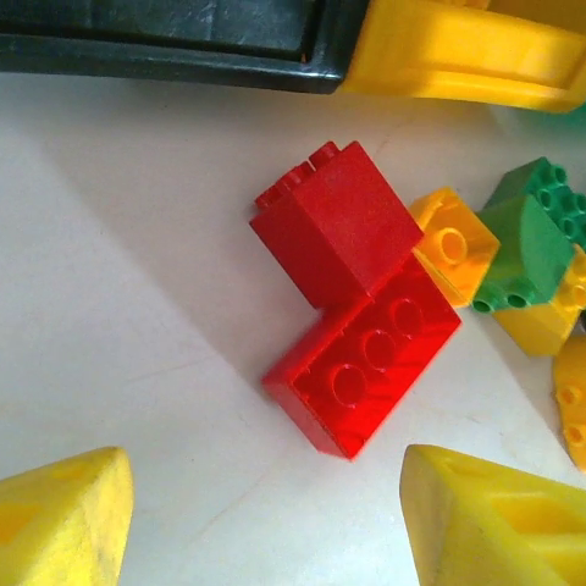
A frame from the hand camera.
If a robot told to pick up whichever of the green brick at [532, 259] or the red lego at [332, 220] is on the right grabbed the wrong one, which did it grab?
the red lego
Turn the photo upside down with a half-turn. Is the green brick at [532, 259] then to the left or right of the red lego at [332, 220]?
left
